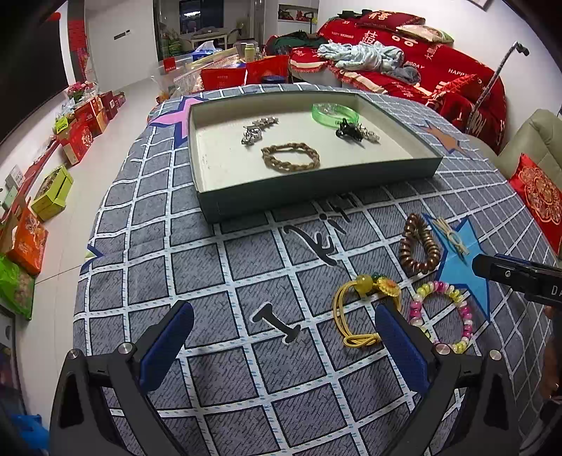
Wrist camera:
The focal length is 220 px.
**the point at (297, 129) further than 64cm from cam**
Nope.

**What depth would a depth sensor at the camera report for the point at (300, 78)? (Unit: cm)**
180.5

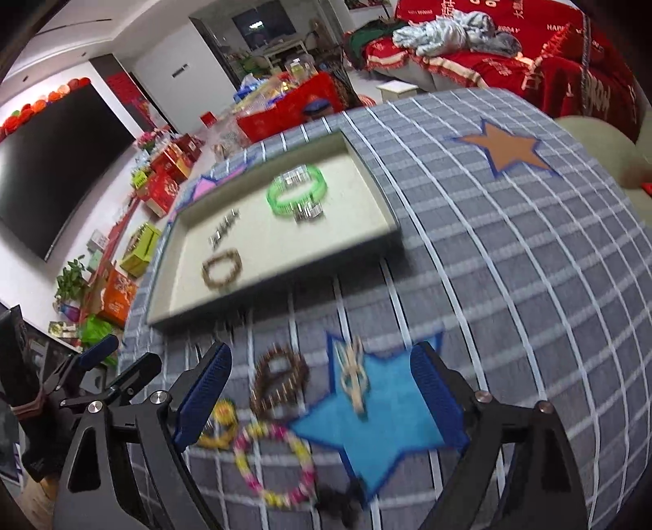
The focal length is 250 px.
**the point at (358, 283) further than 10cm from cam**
Yep.

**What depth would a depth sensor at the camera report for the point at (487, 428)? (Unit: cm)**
5.2

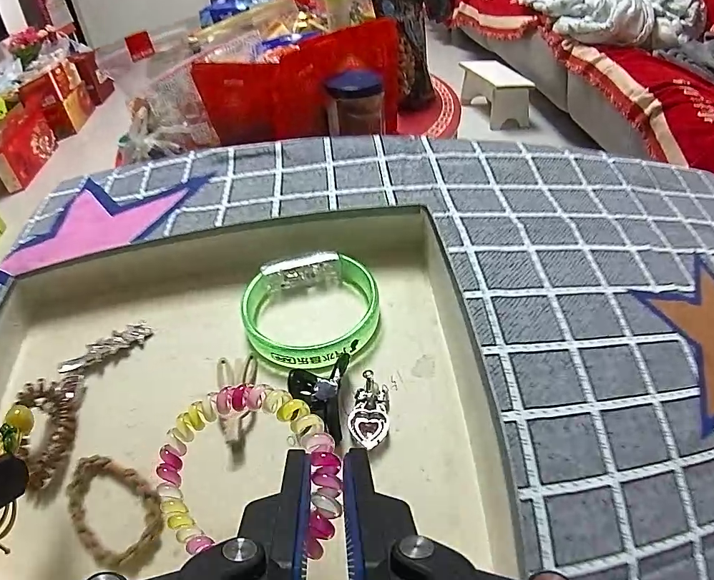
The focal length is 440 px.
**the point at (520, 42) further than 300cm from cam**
Nope.

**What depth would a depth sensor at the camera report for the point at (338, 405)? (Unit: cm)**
19.1

